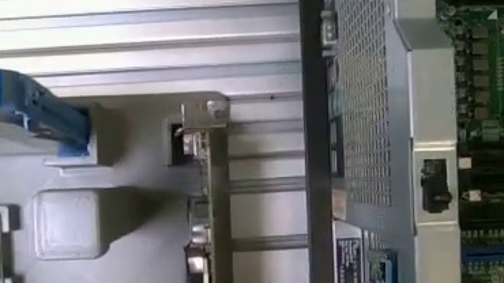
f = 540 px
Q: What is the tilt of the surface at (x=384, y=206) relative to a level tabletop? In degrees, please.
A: 89°
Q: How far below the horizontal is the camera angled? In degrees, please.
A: 84°
